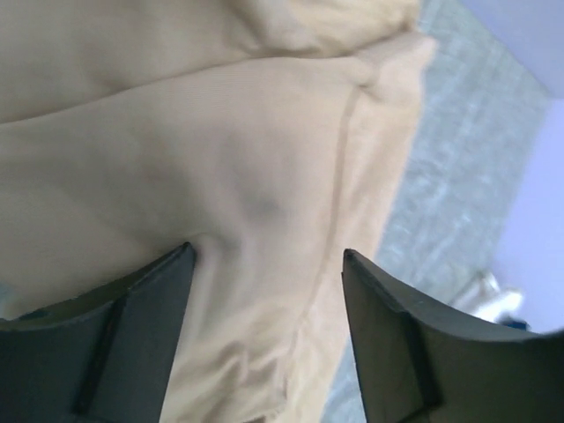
(1) The tan cloth near [142, 147] on the left side of the tool?
A) Yes
B) No
Solution: A)
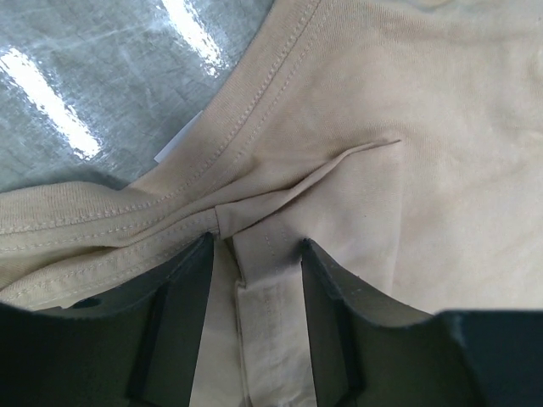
(2) The tan cloth near [374, 127] on the left side of the tool?
A) Yes
B) No
Solution: B)
